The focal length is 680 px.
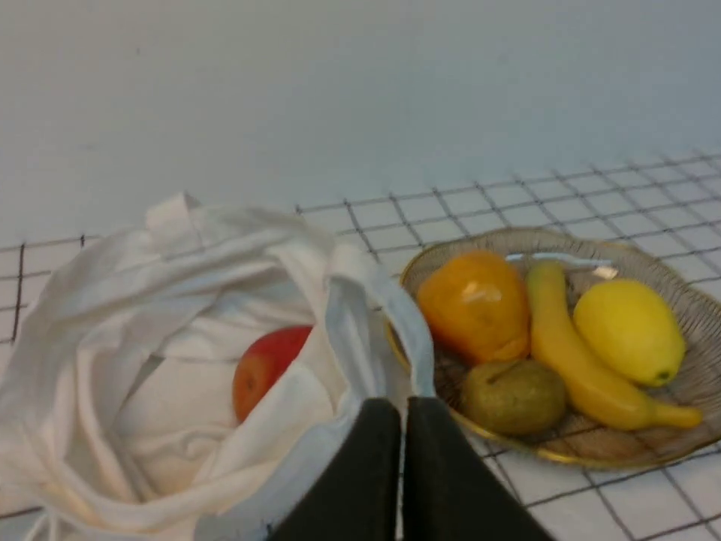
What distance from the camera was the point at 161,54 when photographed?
0.52 meters

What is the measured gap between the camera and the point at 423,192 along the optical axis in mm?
672

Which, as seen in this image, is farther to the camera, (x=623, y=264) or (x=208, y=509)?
(x=623, y=264)

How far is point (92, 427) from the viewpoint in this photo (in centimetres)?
37.6

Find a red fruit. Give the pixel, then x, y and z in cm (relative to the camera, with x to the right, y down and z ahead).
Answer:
(270,366), at (-5.0, 5.3, 38.0)

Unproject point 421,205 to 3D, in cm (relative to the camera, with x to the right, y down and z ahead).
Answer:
(5.9, -6.3, 65.4)

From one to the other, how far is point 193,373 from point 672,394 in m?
0.32

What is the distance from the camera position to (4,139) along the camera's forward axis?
0.53 metres

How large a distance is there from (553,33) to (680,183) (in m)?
0.23

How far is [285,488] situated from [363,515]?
0.24 metres

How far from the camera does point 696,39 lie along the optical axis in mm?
668

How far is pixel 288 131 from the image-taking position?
59.4 centimetres

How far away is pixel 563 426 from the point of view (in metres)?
0.42

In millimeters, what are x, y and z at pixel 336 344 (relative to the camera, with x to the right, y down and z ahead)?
(-12, 37, 342)

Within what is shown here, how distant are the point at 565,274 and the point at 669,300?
0.266ft

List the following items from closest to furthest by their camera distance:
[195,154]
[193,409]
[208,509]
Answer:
1. [208,509]
2. [193,409]
3. [195,154]

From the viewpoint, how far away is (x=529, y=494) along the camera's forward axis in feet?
1.28

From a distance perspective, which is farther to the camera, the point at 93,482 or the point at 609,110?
the point at 609,110
